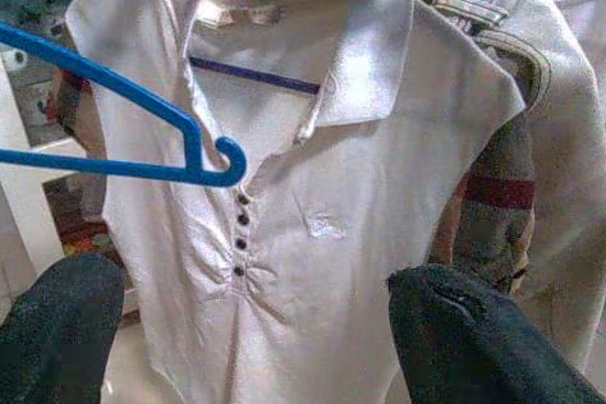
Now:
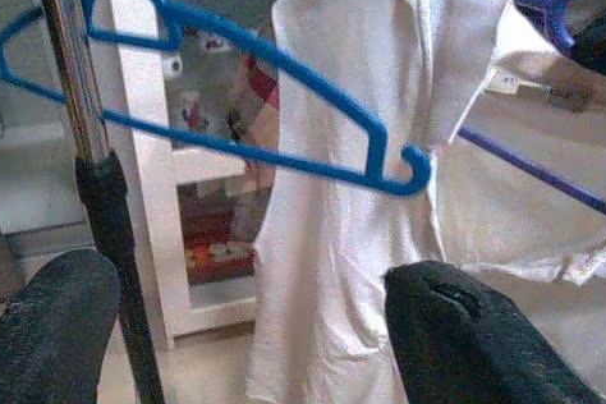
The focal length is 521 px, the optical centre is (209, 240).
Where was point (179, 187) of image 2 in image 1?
[46, 184]
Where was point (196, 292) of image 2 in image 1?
hidden
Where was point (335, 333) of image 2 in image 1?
[213, 317]
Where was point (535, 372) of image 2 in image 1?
on the gripper
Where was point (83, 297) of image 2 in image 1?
on the gripper
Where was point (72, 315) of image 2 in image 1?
on the gripper
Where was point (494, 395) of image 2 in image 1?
on the gripper
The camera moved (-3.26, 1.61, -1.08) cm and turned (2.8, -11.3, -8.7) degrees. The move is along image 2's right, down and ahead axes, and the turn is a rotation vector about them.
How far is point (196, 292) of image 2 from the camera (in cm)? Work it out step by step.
In image 1: hidden, so can't triangulate
Estimated depth ≈ 109.0 cm
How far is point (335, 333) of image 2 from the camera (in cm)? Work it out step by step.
In image 1: (213, 317)
Lens distortion: small
Corrected for the turn = (213, 317) rotated by (-2.8, 11.3, 8.7) degrees = (303, 353)
Disparity in x = 303 − 335 = -32 px
Pixels from centre = 303 − 209 = 94 px
Depth = (focal length × move right − pixels from centre × move ahead) / disparity = (521 × (-3.26) − 94 × (-1.08)) / (-32) = (-1698.46 − (-101.52)) / (-32) = -1596.94 / (-32) = 49.9 cm
